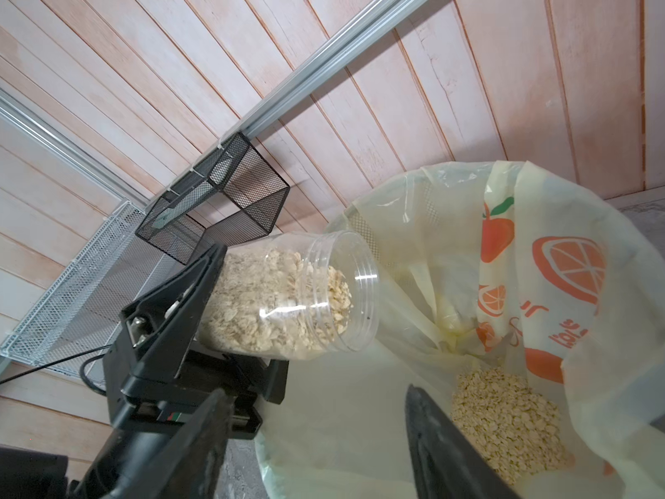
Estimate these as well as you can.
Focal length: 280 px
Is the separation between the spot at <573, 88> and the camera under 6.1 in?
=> no
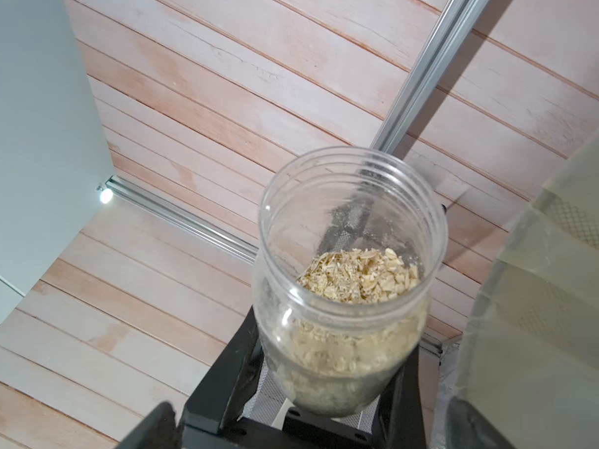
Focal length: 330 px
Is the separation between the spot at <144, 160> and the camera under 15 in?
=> no
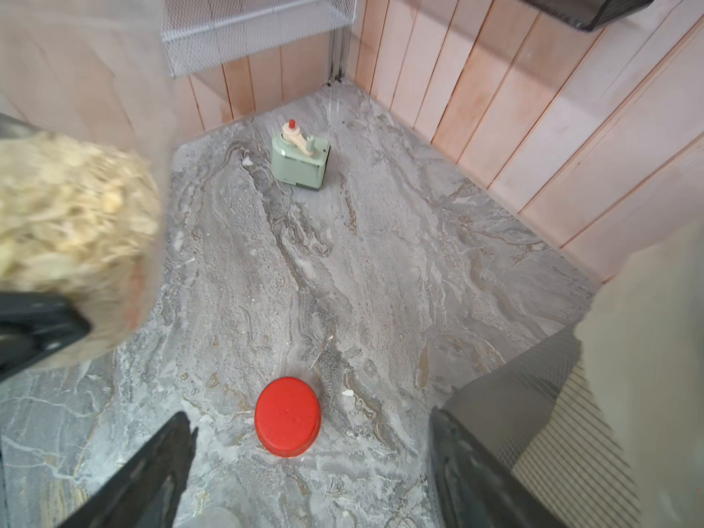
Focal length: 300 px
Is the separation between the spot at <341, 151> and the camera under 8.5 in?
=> no
